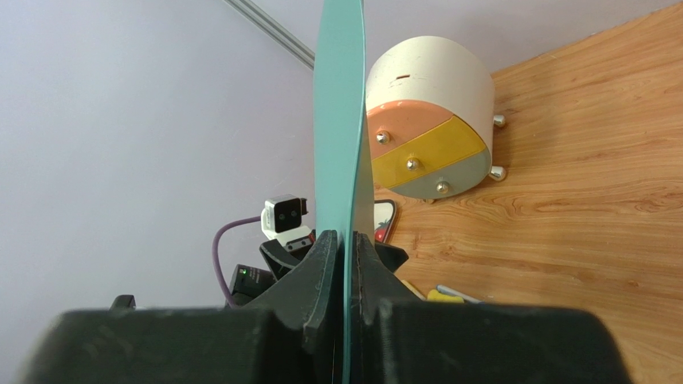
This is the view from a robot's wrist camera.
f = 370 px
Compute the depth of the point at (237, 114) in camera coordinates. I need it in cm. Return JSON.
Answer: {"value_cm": 94.6}
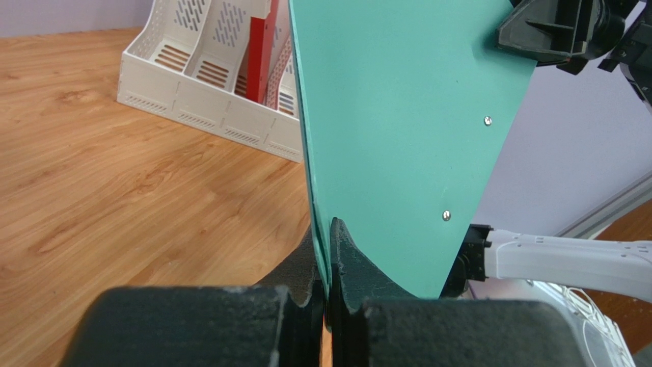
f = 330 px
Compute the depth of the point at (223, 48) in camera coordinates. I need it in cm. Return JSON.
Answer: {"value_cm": 72.9}
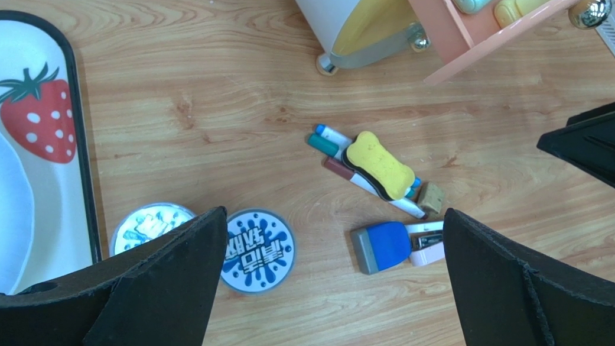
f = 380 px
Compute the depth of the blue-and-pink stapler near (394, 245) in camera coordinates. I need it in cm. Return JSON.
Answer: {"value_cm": 36.6}
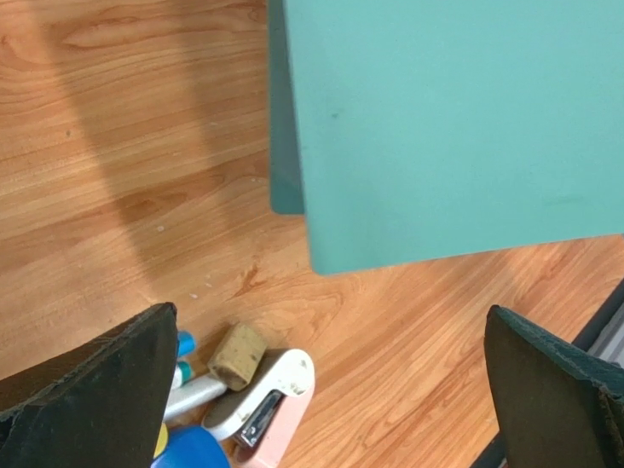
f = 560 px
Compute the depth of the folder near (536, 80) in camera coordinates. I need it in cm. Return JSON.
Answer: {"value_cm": 22.3}
